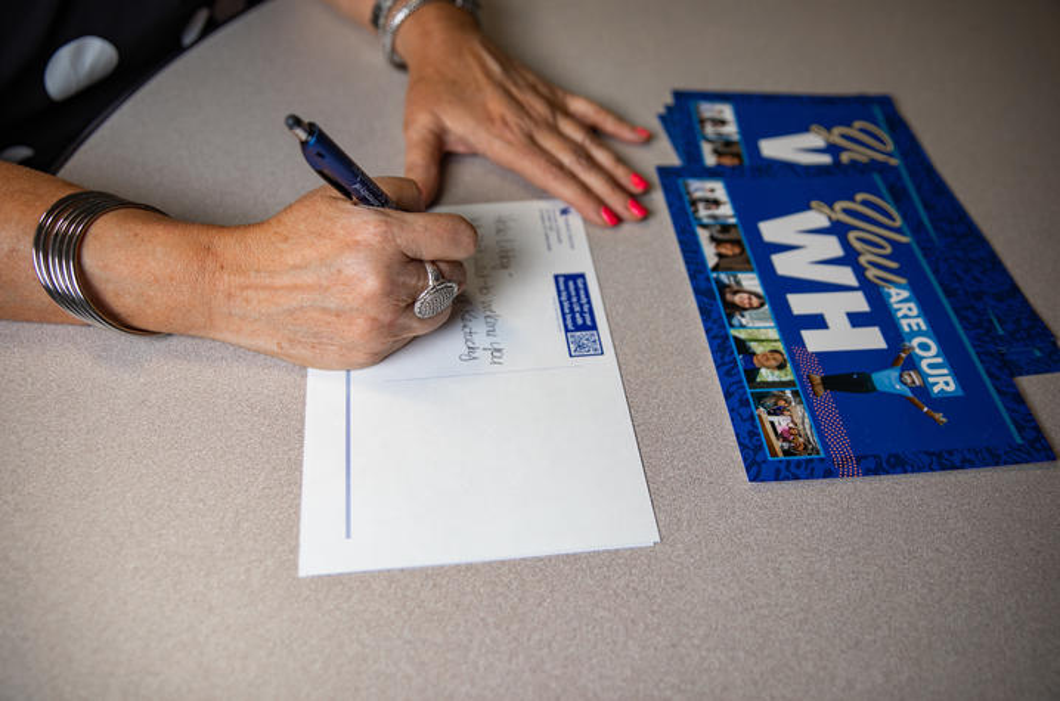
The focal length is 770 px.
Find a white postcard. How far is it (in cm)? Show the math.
Location: (482, 419)
Endpoints: (328, 573), (597, 284)
Size in the image = √((597 - 328)² + (573 - 284)²) = 395 px
Actual size ≈ 19.7 cm
Depth = focal length · actual size / size in the image = 770 · 19.7 / 395 = 38.4 cm
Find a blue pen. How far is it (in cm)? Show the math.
Location: (337, 166)
Endpoints: (287, 118), (396, 208)
Size in the image = √((396 - 287)² + (208 - 118)²) = 141 px
Actual size ≈ 6.2 cm
Depth = focal length · actual size / size in the image = 770 · 6.2 / 141 = 33.9 cm
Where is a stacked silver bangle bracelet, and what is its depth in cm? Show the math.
Location: (68, 253)
Endpoints: (73, 194), (78, 318)
Size in the image = √((78 - 73)² + (318 - 194)²) = 124 px
Actual size ≈ 6.0 cm
Depth = focal length · actual size / size in the image = 770 · 6.0 / 124 = 37.3 cm
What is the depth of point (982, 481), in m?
0.393
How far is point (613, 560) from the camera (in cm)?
35.5
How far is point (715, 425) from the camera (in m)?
0.397
